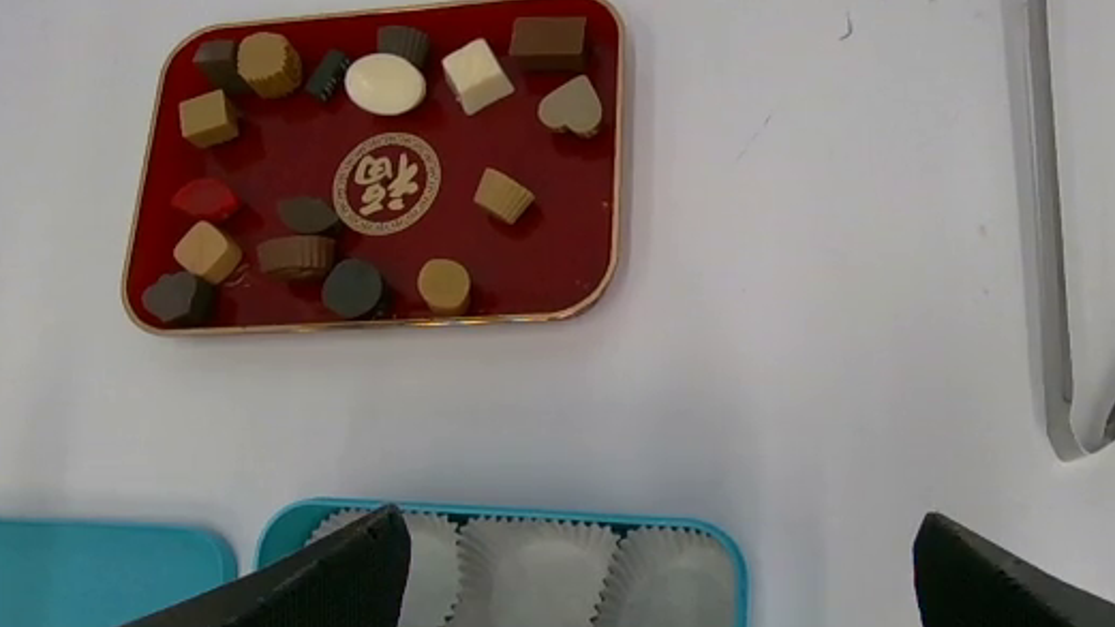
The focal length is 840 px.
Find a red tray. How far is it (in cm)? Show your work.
Position in the image: (538, 270)
Edge pixels: (143, 173), (620, 153)
Size in the image = √((620 − 143)² + (173 − 153)²) = 477 px
Actual size ≈ 23.5 cm
Depth = focal length × actual size / size in the image = 840 × 23.5 / 477 = 41.4 cm
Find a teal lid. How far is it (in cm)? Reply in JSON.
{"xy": [63, 580], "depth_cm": 38.2}
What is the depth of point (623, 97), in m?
0.387
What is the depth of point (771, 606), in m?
0.335
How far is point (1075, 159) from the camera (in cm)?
36.1
